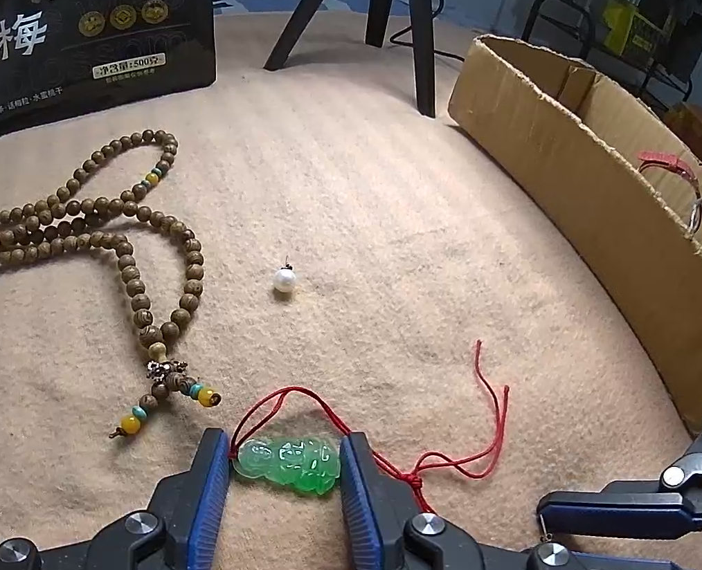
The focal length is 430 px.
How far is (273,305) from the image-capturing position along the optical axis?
15.0 cm

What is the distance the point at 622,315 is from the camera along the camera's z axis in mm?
191

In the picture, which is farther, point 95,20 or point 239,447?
point 95,20

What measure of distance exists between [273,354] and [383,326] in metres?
0.041

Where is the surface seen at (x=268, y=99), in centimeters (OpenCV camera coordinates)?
(-4.7, -11.7, 24.7)

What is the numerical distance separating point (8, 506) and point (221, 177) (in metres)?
0.163

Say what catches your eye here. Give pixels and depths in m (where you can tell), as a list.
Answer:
- wooden bead necklace (114, 243)
- black snack bag (38, 23): 0.169 m
- cardboard box (627, 188): 0.163 m
- red cord (500, 434)
- green jade pendant (289, 466): 0.111 m

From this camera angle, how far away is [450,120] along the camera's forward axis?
0.281 metres

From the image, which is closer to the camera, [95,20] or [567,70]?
[95,20]

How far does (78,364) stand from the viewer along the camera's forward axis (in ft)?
0.388

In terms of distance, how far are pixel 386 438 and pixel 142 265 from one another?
0.109m

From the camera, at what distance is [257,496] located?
0.107 m

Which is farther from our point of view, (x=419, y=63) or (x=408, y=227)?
(x=419, y=63)

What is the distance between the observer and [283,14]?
377mm

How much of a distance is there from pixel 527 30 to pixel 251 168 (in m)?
1.956

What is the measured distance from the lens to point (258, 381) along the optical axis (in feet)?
0.427

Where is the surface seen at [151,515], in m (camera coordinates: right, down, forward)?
(-0.039, 0.046, 0.070)

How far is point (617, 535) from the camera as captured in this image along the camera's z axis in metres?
0.100
